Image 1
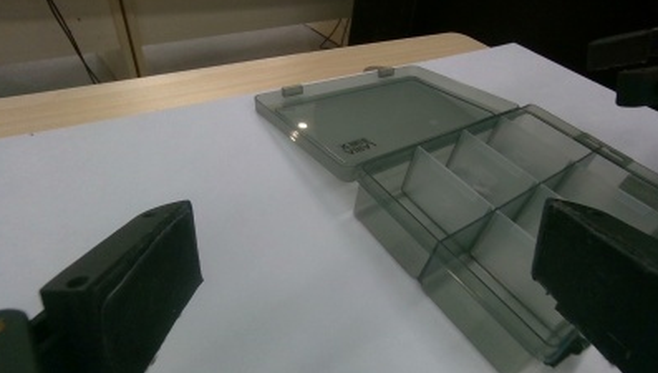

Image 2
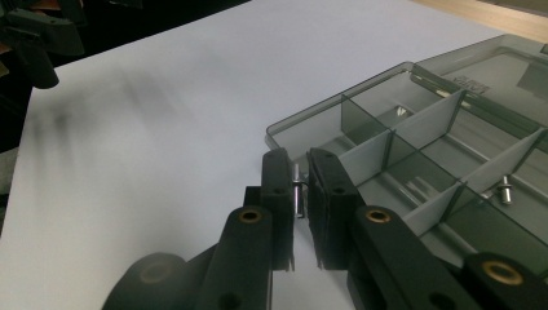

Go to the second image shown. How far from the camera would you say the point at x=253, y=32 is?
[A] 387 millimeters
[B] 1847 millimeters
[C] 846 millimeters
[A] 387 millimeters
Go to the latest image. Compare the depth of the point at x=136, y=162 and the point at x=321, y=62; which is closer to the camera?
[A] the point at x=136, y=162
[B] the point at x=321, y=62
[A] the point at x=136, y=162
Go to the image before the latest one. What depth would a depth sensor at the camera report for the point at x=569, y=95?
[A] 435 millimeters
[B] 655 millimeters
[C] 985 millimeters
[A] 435 millimeters
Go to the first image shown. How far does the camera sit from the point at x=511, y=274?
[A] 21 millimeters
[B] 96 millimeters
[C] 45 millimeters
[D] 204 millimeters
[D] 204 millimeters
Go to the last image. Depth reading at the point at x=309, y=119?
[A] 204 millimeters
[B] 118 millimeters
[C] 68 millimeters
[A] 204 millimeters
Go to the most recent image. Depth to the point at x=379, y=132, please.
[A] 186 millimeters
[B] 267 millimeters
[A] 186 millimeters
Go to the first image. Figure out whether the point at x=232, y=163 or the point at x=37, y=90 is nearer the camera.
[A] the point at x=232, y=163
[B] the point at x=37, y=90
[A] the point at x=232, y=163
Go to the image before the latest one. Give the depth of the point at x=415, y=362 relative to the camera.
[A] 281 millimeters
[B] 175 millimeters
[B] 175 millimeters
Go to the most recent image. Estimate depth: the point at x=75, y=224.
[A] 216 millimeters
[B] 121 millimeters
[A] 216 millimeters
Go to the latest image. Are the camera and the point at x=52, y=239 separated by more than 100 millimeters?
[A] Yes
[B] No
[A] Yes
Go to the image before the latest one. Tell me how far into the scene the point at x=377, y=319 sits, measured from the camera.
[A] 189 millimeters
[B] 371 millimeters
[A] 189 millimeters
